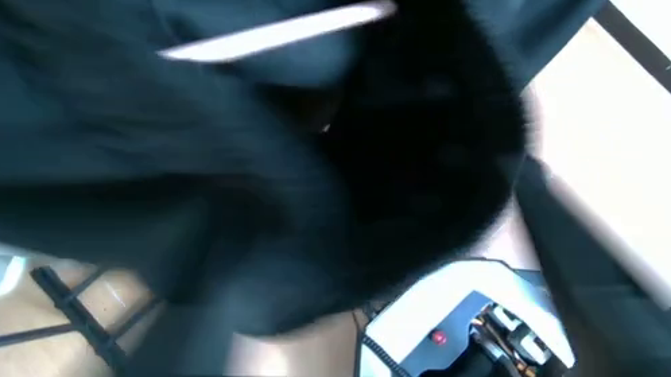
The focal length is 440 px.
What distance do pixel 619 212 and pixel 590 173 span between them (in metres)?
0.142

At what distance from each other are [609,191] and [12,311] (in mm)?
1738

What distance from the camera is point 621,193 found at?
1284 millimetres

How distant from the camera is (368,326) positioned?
948mm

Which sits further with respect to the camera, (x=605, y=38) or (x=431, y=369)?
(x=605, y=38)

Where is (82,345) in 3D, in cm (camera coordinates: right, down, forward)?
(-67.9, 42.4, 120.9)

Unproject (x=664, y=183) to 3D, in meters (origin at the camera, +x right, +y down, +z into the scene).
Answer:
(1.015, -0.014, 1.287)

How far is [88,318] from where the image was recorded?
3.963 feet

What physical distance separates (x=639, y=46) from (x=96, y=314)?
180.7 centimetres

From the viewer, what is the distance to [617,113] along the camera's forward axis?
1.339 m

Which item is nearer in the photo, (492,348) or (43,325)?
(492,348)

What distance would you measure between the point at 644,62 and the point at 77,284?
1.828 metres

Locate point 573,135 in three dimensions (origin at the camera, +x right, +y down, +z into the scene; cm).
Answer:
(74.1, -16.6, 132.4)

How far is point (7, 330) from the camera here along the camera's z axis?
121.1 cm

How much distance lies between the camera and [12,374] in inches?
47.21

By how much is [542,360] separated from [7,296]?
4.589ft

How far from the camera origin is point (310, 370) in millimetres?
1180

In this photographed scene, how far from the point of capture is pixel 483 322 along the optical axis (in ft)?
3.429

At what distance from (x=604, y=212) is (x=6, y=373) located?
173.6 centimetres

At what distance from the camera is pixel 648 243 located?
1.247m

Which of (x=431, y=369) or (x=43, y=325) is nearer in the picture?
(x=431, y=369)
